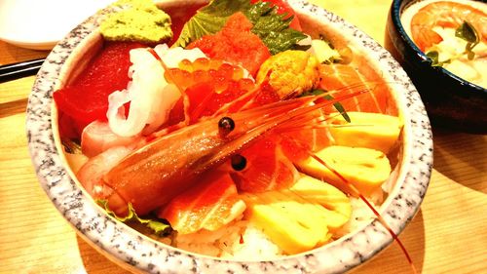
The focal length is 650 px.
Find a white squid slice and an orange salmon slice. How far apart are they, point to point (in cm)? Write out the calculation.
White squid slice: at (147, 92), depth ≈ 26.4 cm
Orange salmon slice: at (205, 205), depth ≈ 25.5 cm
Difference across the image ≈ 5.1 cm
Depth difference = 26.4 - 25.5 = 0.9 cm
Total distance = √(difference across the image² + depth difference²) = √(5.1² + 0.9²) = 5.2 cm
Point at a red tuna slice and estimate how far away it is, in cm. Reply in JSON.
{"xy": [95, 85], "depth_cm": 28.1}
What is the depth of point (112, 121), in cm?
26.5
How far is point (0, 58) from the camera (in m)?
0.344
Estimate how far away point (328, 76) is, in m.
0.313
